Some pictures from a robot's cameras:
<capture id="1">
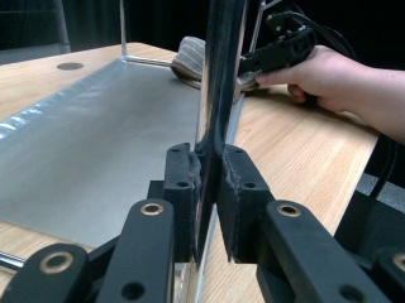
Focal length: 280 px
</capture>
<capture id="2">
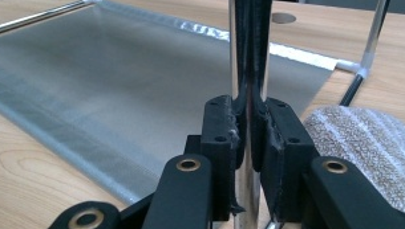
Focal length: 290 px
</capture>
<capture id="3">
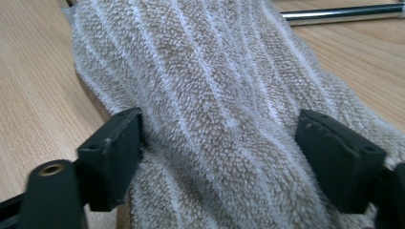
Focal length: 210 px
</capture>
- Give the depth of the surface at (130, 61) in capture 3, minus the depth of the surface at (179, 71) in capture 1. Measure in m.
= -0.396
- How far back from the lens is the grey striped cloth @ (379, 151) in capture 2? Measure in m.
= 0.134
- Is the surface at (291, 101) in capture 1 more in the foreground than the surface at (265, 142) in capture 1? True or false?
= false
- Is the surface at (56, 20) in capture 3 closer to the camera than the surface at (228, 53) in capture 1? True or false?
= false
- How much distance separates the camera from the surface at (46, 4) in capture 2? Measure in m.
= 0.545
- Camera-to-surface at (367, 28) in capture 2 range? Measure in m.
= 0.409
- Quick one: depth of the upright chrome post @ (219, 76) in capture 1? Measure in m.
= 0.082
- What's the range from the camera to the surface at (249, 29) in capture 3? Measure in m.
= 0.116
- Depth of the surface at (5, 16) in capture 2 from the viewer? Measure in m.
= 0.501
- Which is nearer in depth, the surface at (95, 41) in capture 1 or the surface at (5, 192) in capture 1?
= surface at (5, 192) in capture 1
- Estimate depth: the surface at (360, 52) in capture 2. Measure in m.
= 0.351
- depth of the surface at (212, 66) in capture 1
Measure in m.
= 0.082
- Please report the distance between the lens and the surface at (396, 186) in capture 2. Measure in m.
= 0.123
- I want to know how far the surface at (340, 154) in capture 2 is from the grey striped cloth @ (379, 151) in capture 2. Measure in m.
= 0.018
